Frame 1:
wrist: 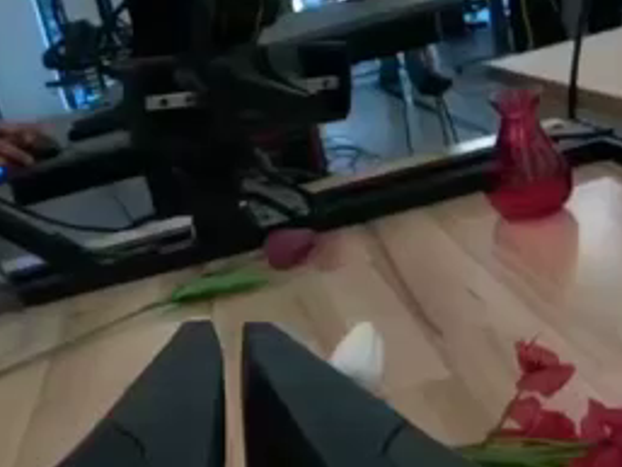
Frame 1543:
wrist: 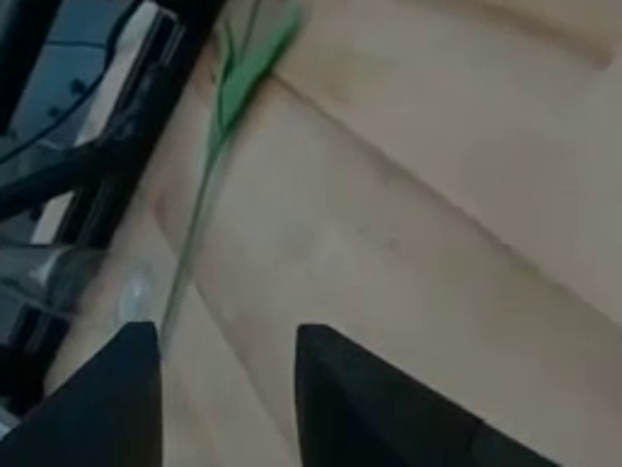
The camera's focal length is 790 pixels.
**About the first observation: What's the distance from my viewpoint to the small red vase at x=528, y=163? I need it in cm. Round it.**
69

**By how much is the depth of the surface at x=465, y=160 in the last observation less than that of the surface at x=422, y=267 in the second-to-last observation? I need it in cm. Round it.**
30

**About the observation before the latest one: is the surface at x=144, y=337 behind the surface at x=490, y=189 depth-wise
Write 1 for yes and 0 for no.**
0

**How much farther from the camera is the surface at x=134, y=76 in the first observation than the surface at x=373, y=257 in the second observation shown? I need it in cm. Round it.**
15

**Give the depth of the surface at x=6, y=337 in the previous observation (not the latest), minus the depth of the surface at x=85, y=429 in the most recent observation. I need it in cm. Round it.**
61

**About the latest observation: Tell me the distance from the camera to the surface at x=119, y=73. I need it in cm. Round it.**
70

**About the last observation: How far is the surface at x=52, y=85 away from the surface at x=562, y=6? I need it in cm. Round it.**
75

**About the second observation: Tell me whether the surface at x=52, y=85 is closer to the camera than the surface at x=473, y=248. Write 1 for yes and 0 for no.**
0

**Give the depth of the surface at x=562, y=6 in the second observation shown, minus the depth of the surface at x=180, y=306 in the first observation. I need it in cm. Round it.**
-34

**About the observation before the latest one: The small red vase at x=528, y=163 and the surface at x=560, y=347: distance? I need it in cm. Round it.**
23

